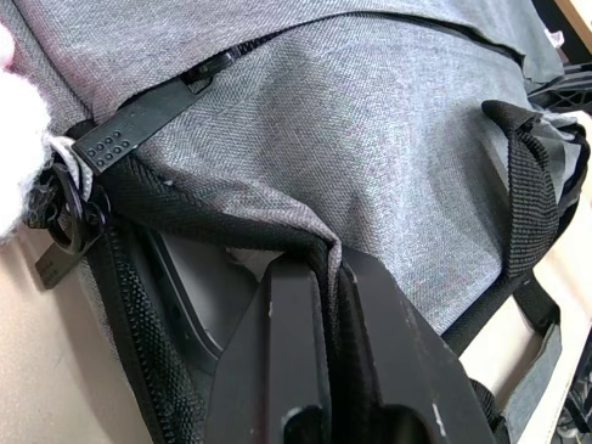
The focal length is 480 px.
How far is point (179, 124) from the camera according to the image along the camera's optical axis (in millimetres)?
107

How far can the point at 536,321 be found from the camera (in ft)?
1.050

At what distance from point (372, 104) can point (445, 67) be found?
6.0 centimetres

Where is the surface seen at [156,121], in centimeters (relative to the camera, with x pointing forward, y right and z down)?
(10.5, -3.1, -2.2)

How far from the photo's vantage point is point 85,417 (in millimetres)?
120

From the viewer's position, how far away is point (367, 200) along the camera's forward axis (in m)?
0.106

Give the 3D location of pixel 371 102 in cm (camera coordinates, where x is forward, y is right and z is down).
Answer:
(11.8, 1.8, -2.9)

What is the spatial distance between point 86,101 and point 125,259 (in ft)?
0.125

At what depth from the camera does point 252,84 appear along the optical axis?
0.115 metres

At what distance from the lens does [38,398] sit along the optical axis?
11.7 centimetres

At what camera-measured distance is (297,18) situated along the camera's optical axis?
11.9cm

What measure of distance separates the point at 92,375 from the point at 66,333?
13 millimetres

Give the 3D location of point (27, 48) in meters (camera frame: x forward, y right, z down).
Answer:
(0.113, -0.066, -0.043)

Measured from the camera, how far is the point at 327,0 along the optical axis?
126 mm

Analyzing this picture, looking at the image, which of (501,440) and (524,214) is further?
(501,440)

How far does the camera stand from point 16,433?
11.2cm

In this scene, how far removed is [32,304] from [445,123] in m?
0.131

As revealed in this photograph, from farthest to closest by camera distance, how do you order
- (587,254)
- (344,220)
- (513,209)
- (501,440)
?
(587,254) → (501,440) → (513,209) → (344,220)

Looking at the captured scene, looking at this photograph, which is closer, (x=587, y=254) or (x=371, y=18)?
(x=371, y=18)

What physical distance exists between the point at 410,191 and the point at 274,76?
0.044 metres

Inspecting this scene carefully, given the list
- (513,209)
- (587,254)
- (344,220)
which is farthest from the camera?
(587,254)

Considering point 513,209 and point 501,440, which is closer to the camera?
point 513,209
